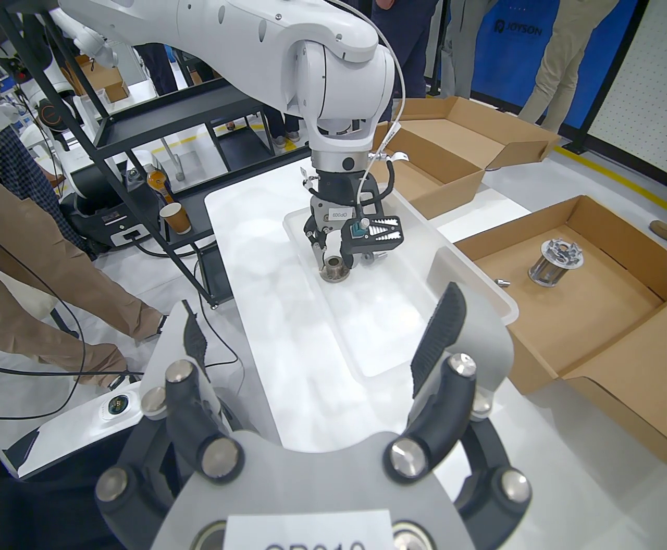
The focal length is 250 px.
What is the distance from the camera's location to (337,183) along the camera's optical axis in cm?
32.6

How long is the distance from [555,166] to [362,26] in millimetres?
2102

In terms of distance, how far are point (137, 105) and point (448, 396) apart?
3.794 ft

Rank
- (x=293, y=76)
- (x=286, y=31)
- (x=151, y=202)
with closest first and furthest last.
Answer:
(x=286, y=31)
(x=293, y=76)
(x=151, y=202)

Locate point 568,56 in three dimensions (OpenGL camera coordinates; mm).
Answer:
(1238, 1115, -1134)

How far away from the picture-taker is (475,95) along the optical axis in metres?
1.994

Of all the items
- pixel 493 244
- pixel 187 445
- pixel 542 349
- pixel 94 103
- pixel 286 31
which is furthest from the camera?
pixel 94 103

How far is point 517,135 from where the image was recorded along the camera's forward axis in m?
0.580

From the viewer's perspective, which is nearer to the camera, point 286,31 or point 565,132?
point 286,31

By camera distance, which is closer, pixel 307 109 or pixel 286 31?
pixel 286 31

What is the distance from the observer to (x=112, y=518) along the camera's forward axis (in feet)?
0.169

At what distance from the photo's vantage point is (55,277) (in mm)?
751

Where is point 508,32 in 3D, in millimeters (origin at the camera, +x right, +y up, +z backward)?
(1247, 1667, -1567)

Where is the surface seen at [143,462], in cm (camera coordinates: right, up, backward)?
(-5.1, -5.2, -6.4)

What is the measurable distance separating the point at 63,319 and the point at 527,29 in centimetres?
328.0

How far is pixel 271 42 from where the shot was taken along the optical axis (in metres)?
0.233

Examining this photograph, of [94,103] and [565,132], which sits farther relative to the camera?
[565,132]

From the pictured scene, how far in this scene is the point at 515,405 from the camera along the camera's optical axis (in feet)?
0.953

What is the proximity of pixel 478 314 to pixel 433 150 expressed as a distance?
1.998 feet

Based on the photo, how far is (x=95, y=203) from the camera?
54.02 inches

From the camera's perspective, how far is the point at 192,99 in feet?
2.557

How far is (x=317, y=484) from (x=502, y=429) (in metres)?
0.332

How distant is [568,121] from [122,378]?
2.926 metres
